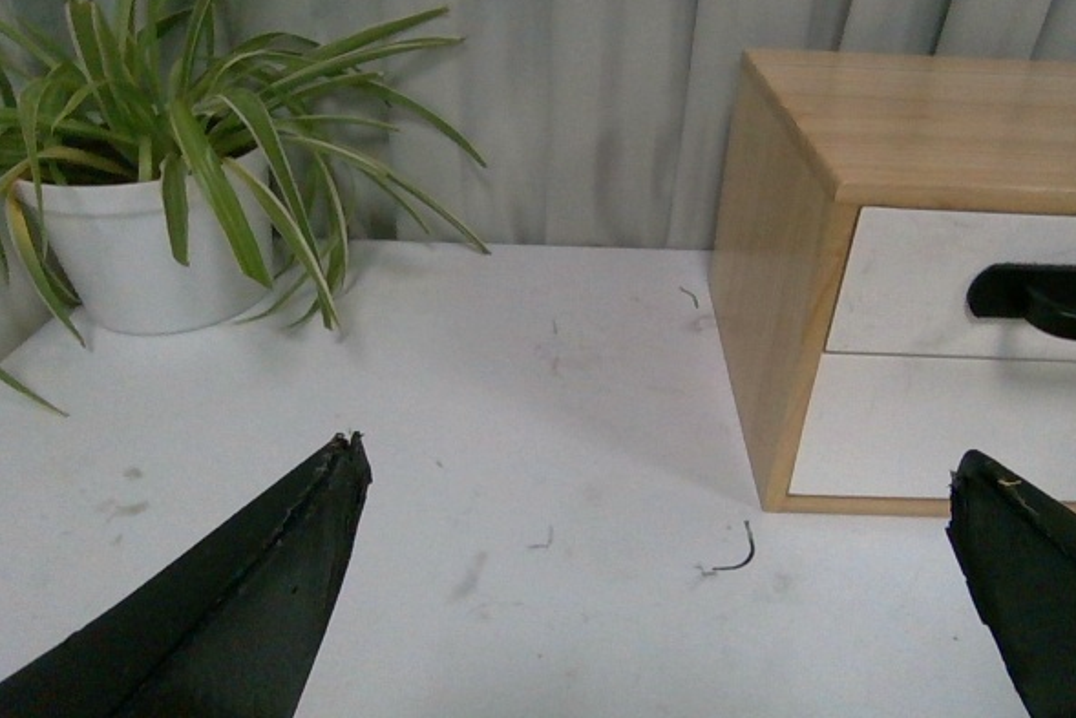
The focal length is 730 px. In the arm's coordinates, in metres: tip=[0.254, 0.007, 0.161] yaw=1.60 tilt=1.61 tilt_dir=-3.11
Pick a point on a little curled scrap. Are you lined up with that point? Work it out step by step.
Little curled scrap: pixel (751, 549)
Spot straight below the gripper: below the picture
Gap right in the picture ~ 0.096 m
Gap up in the picture ~ 0.212 m
Picture right, in the arm's axes = (cos(yaw), sin(yaw)) = (cos(1.60), sin(1.60)) = (-0.029, 1.000)
Picture up, in the arm's axes = (-sin(yaw), cos(yaw)) = (-1.000, -0.029)
Move = gap right * picture right + gap up * picture up = 0.096 * (-0.029, 1.000) + 0.212 * (-1.000, -0.029) = (-0.215, 0.090) m
New position = tip + move = (0.254, 0.007) + (-0.215, 0.090) = (0.039, 0.097) m
Distance to move = sqrt((-0.215)**2 + 0.090**2) = 0.233 m
Lined up (within 0.02 m)? 0.233 >= 0.02, so no
